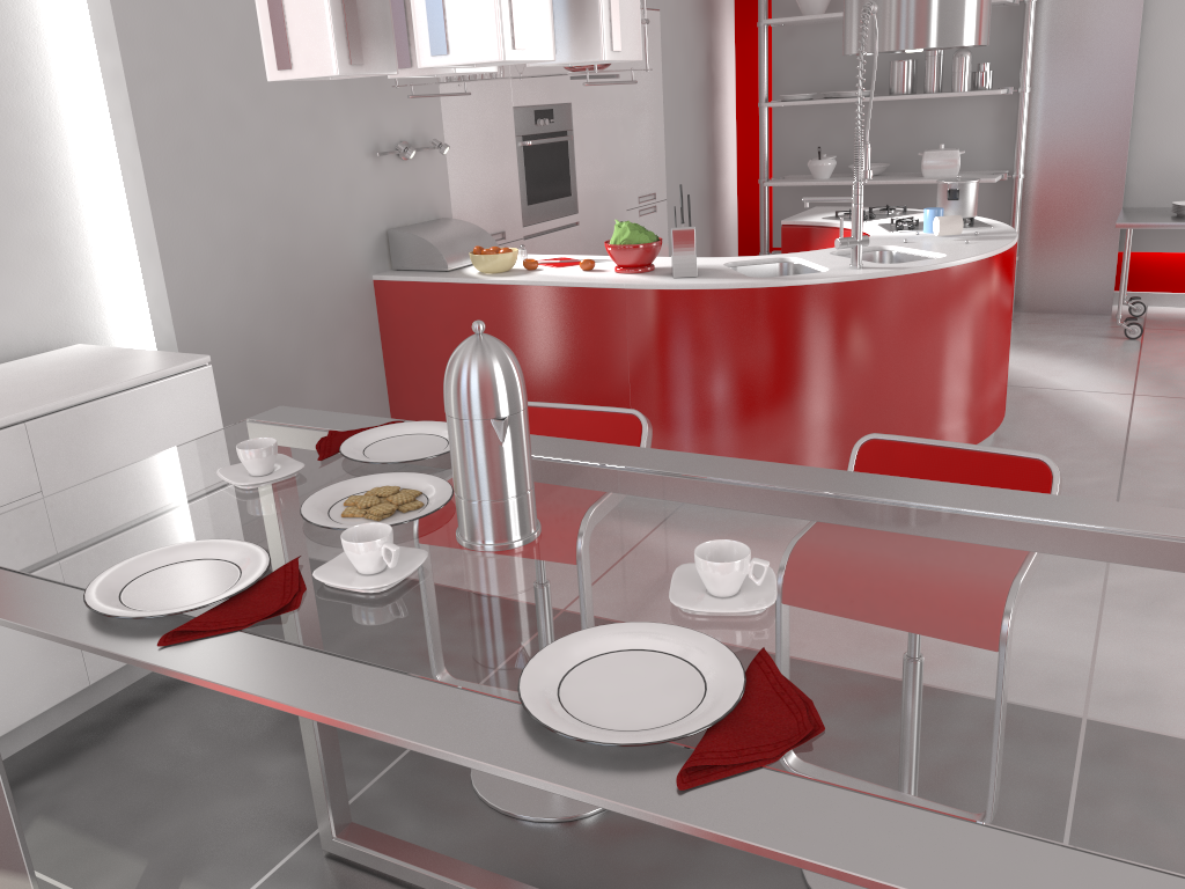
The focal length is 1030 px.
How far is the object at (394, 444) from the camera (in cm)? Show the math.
Edge pixels: (340, 448), (447, 436)
True size ≈ 18.1 cm
Size in pixels = sqrt((447 - 340)^2 + (448 - 436)^2) = 108 px
Distance from the camera = focal length * true size / size in pixels = 1030 * 18.1 / 108 = 172.6 cm
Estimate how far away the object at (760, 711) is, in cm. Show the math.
Edge pixels: (679, 790), (795, 685)
True size ≈ 14.0 cm
Size in pixels = sqrt((795 - 679)^2 + (790 - 685)^2) = 156 px
Distance from the camera = focal length * true size / size in pixels = 1030 * 14.0 / 156 = 92.4 cm
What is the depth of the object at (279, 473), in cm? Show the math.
Edge pixels: (224, 480), (303, 463)
True size ≈ 12.8 cm
Size in pixels = sqrt((303 - 224)^2 + (480 - 463)^2) = 81 px
Distance from the camera = focal length * true size / size in pixels = 1030 * 12.8 / 81 = 162.8 cm
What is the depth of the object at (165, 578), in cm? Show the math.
Edge pixels: (84, 599), (269, 558)
True size ≈ 23.3 cm
Size in pixels = sqrt((269 - 84)^2 + (599 - 558)^2) = 189 px
Distance from the camera = focal length * true size / size in pixels = 1030 * 23.3 / 189 = 127.0 cm
